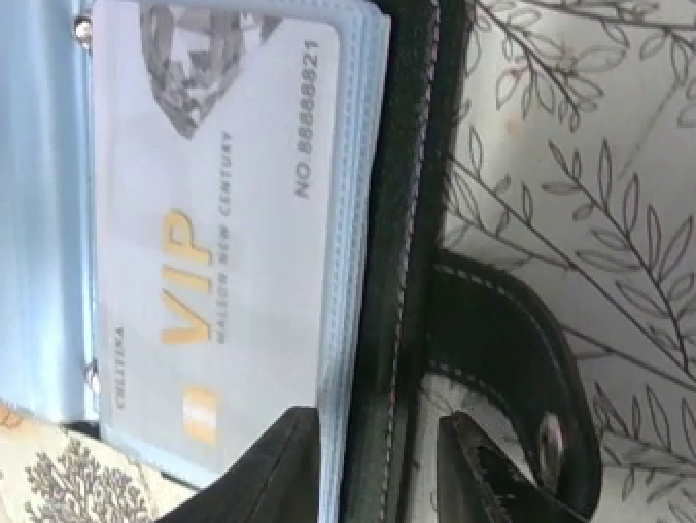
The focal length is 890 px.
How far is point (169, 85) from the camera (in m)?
0.155
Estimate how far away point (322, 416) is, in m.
0.155
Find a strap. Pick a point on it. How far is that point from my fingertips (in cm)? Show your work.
Where the fingertips would meet: pixel (376, 430), depth ≈ 14.9 cm
Strap: pixel (497, 340), depth ≈ 14.1 cm
Forward = object depth - fingertip depth = 14.1 - 14.9 = -0.8 cm
Right of the fingertips ≈ 1.9 cm
Down from the fingertips ≈ -1.5 cm
Total distance = √(forward² + right² + down²) = √((-0.8)² + 1.9² + (-1.5)²) = 2.5 cm
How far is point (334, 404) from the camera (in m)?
0.154
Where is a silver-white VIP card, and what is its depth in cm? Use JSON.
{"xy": [211, 75], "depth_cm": 14.9}
